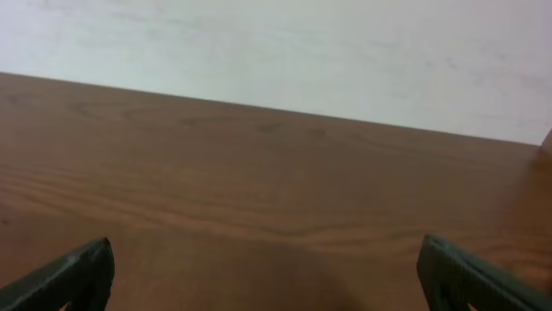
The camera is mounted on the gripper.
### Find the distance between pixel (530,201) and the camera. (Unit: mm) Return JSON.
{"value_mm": 467}

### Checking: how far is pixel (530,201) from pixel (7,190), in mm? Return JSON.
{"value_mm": 683}

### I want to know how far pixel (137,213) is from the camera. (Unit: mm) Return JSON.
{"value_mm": 330}

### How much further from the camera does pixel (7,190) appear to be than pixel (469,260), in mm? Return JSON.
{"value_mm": 250}

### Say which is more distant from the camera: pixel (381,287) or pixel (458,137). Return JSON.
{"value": "pixel (458,137)"}

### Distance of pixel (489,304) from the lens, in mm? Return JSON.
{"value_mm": 70}

